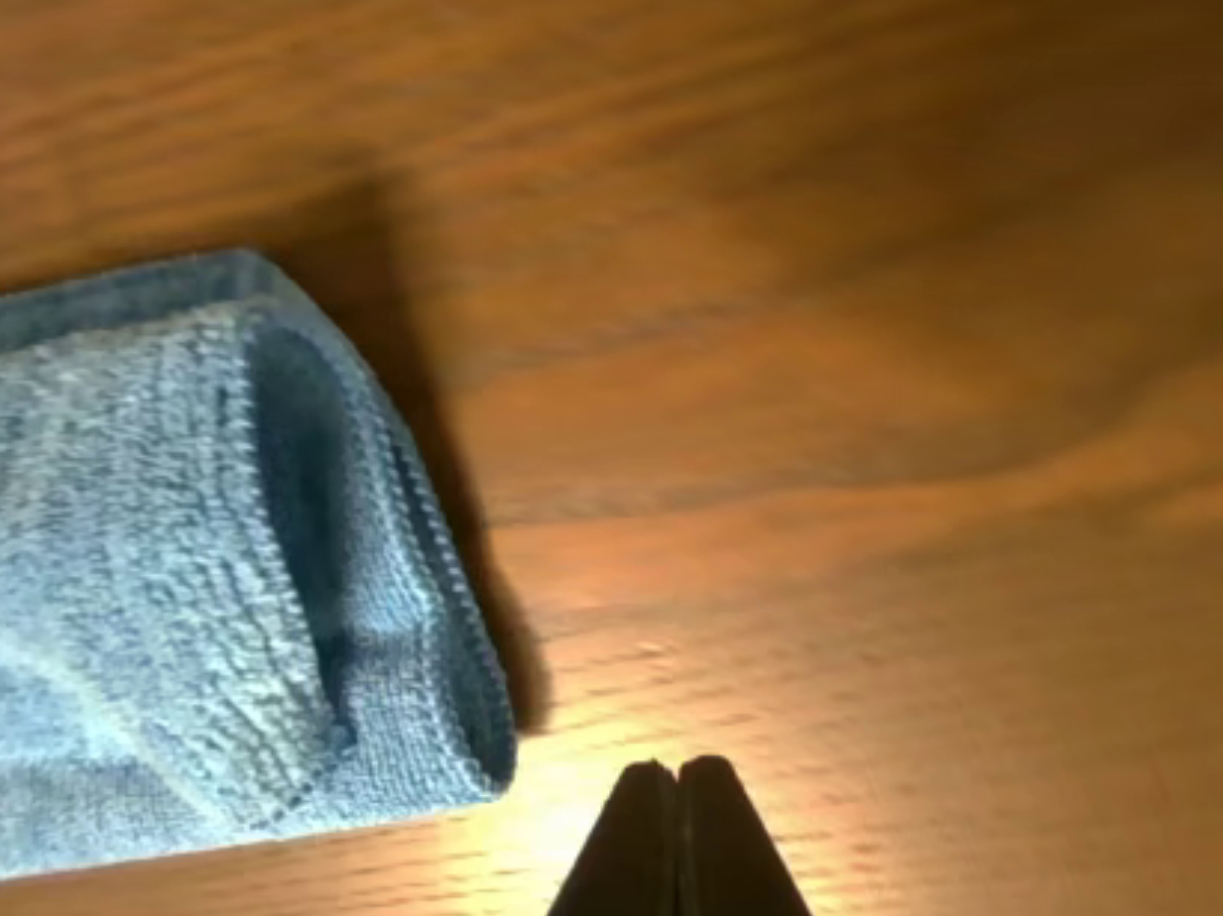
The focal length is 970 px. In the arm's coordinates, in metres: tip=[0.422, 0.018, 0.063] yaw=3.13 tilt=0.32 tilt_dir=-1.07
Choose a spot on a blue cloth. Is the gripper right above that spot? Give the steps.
Blue cloth: pixel (108, 646)
Spot straight below the gripper: (734, 614)
Gap right in the picture ≈ -0.092 m
Gap up in the picture ≈ 0.000 m
Picture right, in the arm's axes = (cos(yaw), sin(yaw)) = (cos(3.13), sin(3.13)) = (-1.000, 0.012)
Picture up, in the arm's axes = (-sin(yaw), cos(yaw)) = (-0.012, -1.000)
Move = gap right * picture right + gap up * picture up = -0.092 * (-1.000, 0.012) + 0.000 * (-0.012, -1.000) = (0.092, -0.001) m
New position = tip + move = (0.422, 0.018) + (0.092, -0.001) = (0.514, 0.017) m
Length of the move = sqrt(0.092^2 + (-0.001)^2) = 0.092 m
Lined up (within 0.02 m)? 0.092 >= 0.02, so no
